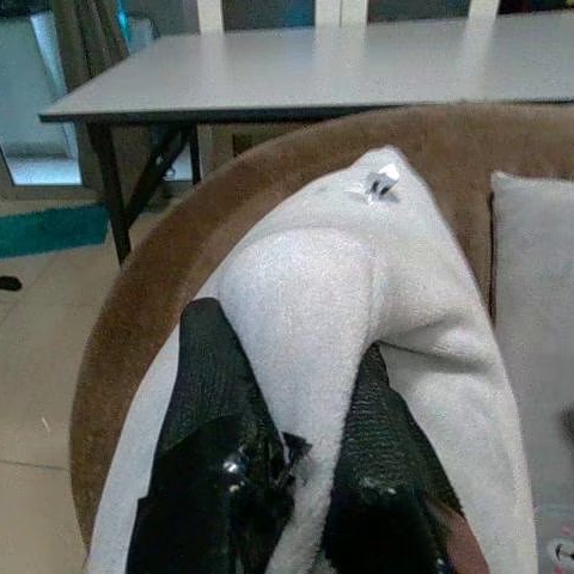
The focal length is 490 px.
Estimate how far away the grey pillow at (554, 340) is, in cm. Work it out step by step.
Real size ≈ 31.1 cm
Endpoints: (554, 179), (554, 526)
Size in pixels = 526 − 179 = 347 px
Depth = focal length × real size / size in pixels = 490 × 31.1 / 347 = 43.9 cm
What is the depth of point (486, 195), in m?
0.53
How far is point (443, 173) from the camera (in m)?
0.53
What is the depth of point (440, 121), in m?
0.55
